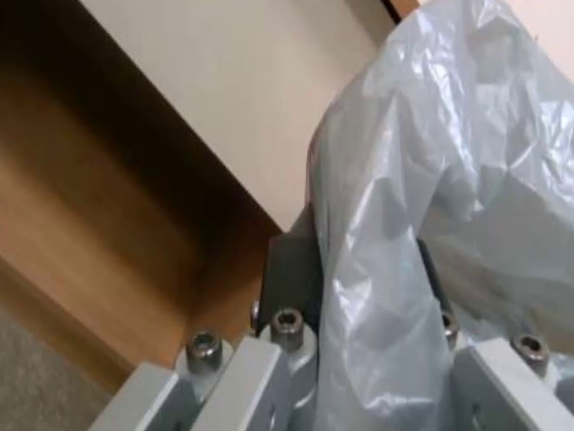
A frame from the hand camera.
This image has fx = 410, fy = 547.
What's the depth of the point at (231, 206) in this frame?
That's 24.2 inches.
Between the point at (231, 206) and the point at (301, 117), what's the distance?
I'd say 13.3 inches.
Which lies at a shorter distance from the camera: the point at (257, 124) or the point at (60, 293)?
The nearer one is the point at (257, 124).
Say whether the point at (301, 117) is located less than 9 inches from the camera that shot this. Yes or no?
no
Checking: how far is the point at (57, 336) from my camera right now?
Approximately 16.5 inches.
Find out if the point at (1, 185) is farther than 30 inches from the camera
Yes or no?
no
